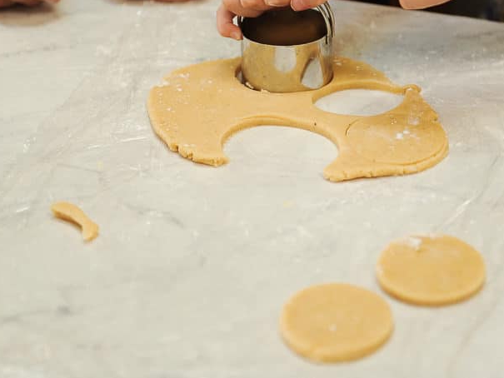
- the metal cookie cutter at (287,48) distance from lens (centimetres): 82.0
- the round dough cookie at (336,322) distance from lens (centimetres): 64.6
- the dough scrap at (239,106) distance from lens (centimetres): 81.1
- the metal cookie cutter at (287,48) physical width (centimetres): 5.8
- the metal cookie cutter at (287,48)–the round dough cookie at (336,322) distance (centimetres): 22.7
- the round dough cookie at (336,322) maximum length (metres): 0.056
